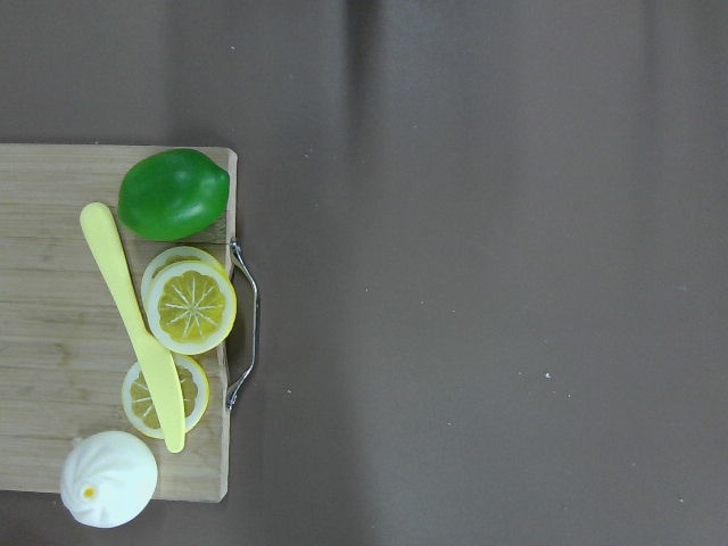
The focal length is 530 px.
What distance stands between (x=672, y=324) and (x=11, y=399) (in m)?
0.455

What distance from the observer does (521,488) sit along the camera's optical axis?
362mm

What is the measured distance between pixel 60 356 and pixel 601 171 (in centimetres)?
39.0

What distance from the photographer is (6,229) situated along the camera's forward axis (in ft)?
1.182

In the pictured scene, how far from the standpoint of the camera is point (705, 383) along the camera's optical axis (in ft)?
1.168

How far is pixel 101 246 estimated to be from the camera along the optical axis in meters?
0.349

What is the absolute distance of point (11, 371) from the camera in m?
0.361

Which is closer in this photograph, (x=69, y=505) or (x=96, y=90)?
(x=69, y=505)

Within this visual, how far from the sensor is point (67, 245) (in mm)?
358

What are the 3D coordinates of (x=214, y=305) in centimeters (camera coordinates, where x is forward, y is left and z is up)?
(33.7, 9.7, -2.2)

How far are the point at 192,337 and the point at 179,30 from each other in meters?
0.216

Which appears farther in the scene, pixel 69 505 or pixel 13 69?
pixel 13 69

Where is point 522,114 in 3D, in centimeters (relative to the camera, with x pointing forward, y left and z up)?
(36.0, -10.8, 10.8)

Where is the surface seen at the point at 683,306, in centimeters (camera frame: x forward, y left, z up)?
(35.6, -21.6, -2.4)

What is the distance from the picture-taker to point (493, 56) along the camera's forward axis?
1.184ft

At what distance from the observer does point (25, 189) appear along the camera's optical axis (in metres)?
0.360

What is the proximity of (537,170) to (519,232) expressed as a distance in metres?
0.045

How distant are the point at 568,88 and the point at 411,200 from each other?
13.1 centimetres

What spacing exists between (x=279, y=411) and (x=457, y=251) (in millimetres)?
167

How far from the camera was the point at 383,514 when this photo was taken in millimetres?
366
